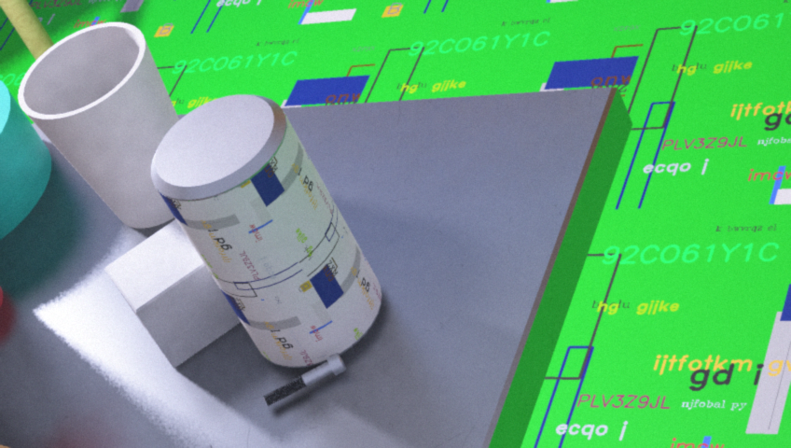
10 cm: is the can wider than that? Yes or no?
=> No.
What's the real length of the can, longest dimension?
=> 13.3 cm.
